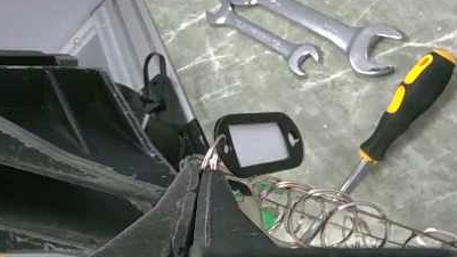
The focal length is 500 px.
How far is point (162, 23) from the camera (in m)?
0.64
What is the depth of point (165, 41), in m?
0.62
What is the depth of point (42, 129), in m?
0.19
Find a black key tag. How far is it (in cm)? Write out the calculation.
Position in the image: (259, 147)
Opposite edges: (254, 113), (264, 174)
Span in the image = √((264 − 254)² + (174 − 113)²) = 62 px
Real span ≈ 2.1 cm
Distance = focal length × real span / span in the image = 500 × 2.1 / 62 = 16.9 cm
